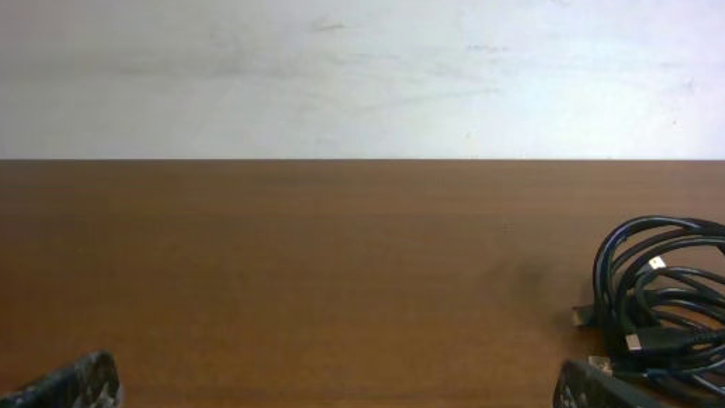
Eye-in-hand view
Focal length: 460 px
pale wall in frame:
Yes
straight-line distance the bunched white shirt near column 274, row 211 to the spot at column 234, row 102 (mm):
Can't see any bunched white shirt
